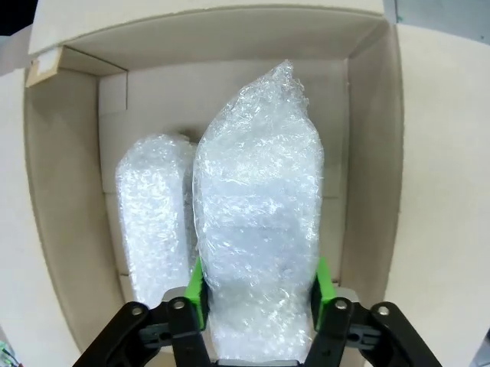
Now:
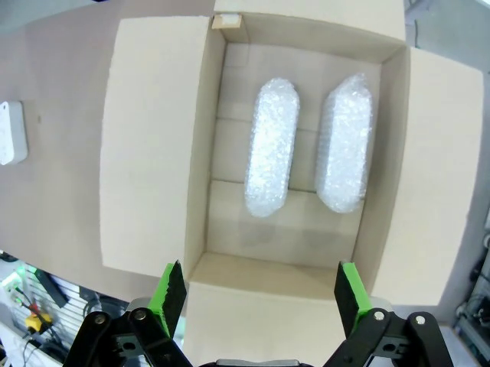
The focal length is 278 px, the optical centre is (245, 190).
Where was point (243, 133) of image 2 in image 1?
hidden
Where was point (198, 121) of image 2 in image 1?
[51, 230]
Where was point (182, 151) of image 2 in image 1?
[41, 279]
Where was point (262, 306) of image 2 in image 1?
out of view
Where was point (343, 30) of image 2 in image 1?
[245, 15]
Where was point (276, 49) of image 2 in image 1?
[165, 71]
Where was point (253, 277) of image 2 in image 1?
out of view
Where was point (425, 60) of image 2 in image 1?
[431, 50]
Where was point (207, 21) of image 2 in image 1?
[22, 76]
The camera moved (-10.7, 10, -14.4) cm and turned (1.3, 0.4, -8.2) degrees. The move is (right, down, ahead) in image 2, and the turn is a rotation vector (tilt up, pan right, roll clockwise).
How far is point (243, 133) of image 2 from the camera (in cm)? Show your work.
In image 1: hidden, so can't triangulate
Depth by eye ~ 41.4 cm
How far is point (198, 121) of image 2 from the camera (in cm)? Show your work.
In image 1: (51, 230)
Lens distortion: too large to triangulate
Depth by eye ~ 33.2 cm
